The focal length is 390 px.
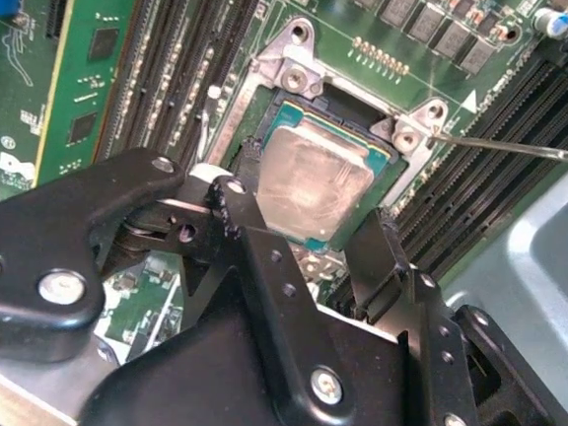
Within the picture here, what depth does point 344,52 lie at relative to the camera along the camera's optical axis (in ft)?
0.430

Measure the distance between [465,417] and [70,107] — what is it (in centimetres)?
12.8

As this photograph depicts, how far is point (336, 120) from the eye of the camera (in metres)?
0.142

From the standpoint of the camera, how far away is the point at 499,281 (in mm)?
165

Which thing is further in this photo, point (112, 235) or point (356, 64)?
point (356, 64)

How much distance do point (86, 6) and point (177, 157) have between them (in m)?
0.062

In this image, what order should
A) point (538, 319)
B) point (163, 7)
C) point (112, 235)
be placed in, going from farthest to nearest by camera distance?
point (538, 319), point (163, 7), point (112, 235)

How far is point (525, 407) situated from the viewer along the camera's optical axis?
87 mm

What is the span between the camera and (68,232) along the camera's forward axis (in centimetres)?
6.8

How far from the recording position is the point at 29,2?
0.411ft

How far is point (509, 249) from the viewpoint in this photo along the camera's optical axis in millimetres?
167

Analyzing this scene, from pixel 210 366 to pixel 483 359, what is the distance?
7.6cm

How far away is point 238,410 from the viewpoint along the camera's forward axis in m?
0.057

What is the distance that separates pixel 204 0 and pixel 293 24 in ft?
0.094

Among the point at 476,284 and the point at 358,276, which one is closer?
the point at 358,276

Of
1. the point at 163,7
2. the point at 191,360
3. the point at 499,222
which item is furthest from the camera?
the point at 499,222

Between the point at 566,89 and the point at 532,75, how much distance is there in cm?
1.6

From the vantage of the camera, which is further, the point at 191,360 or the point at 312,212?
the point at 312,212

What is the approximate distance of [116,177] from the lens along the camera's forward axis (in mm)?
89

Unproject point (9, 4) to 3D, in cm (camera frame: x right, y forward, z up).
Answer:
(-8.5, 12.1, 6.4)

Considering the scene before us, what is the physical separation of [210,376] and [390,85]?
0.115m

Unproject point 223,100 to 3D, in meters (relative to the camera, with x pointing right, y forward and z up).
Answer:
(-0.022, 0.140, 0.040)

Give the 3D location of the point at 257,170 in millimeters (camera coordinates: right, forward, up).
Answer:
(-9, 128, 14)
